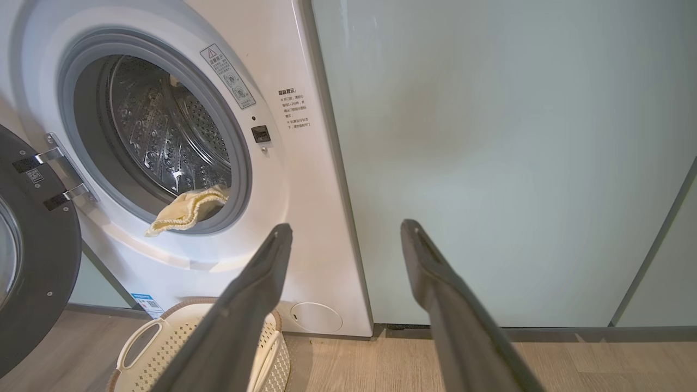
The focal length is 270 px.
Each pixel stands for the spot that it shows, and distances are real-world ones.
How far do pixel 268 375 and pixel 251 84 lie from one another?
1.460ft

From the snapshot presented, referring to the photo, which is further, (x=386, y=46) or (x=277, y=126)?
(x=277, y=126)

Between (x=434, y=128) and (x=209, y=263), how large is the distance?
0.497m

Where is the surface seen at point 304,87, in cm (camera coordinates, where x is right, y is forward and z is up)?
(-5.0, 31.1, 12.7)

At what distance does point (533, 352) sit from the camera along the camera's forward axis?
0.526 m

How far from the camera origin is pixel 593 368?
0.477m

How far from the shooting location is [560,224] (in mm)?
362

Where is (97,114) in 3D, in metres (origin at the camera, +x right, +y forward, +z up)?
(-0.430, 0.442, 0.143)

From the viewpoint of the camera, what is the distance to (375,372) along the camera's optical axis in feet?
1.764

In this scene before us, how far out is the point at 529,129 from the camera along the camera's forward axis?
0.303 meters

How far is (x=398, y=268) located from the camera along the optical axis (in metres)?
0.447

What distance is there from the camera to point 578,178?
32.5 centimetres

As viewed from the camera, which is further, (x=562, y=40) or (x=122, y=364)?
(x=122, y=364)

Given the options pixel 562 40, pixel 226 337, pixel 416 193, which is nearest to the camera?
pixel 226 337

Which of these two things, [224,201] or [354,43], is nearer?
[354,43]

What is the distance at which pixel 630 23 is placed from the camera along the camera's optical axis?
9.37 inches

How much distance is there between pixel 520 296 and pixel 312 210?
1.239 ft

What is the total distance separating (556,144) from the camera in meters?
0.307

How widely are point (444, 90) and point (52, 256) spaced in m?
0.675

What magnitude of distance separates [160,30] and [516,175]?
478 millimetres

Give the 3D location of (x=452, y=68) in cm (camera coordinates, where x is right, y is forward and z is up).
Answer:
(11.2, 28.1, 13.6)

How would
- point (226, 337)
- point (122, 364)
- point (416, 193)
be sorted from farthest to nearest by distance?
point (122, 364), point (416, 193), point (226, 337)

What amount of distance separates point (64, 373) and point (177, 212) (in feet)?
2.108
